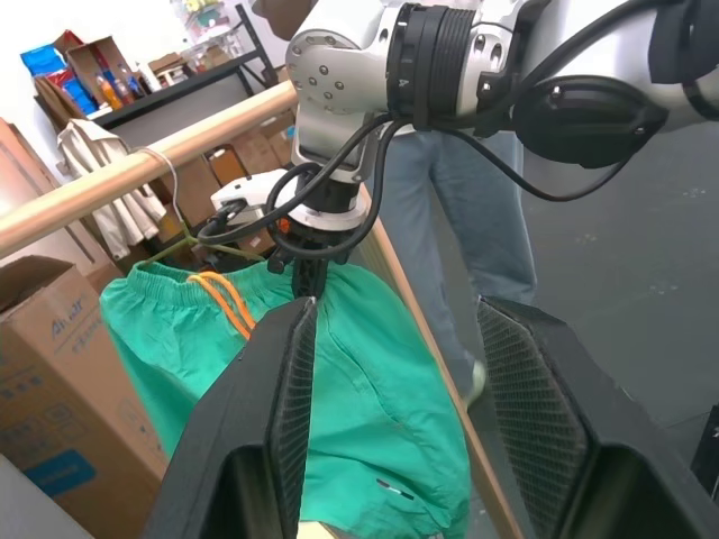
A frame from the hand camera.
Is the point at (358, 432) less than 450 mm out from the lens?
yes

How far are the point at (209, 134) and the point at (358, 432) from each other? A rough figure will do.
I'd say 279 mm.

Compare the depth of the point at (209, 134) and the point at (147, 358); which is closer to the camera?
The point at (147, 358).

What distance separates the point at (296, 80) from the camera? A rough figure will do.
Estimated at 282 mm.

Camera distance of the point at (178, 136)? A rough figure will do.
360 mm, roughly.

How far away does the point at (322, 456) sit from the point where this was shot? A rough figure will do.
Roughly 357 mm.

